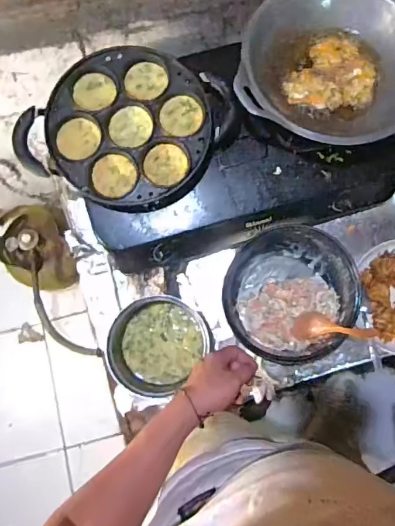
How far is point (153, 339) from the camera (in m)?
0.769
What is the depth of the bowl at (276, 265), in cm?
82.3
